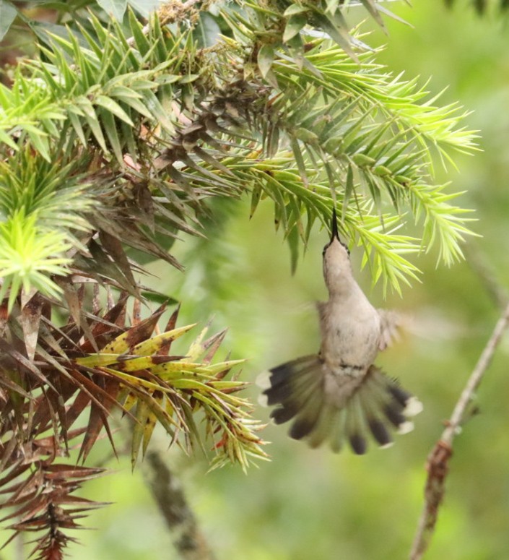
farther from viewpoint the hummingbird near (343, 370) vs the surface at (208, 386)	the hummingbird near (343, 370)
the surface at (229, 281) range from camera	20.6 inches
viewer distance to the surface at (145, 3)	15.4 inches
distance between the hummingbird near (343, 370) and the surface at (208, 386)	7.1 inches
